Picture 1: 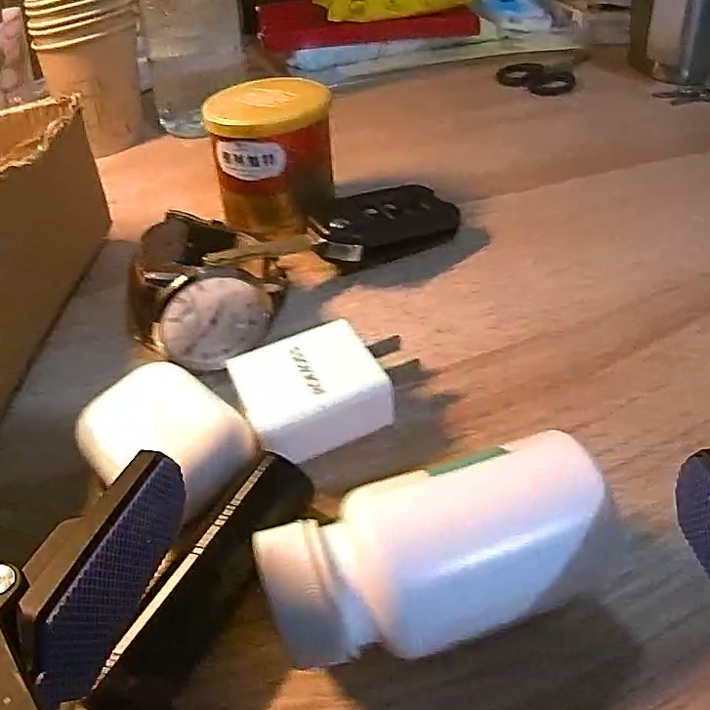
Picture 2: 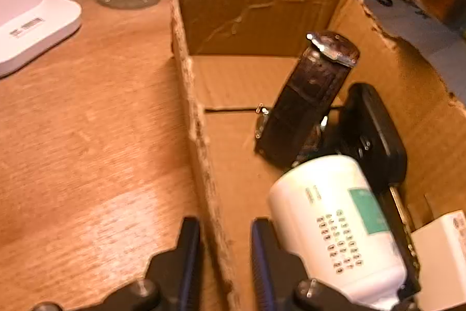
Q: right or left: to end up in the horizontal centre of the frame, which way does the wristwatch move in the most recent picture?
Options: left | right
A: left
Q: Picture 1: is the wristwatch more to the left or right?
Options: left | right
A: left
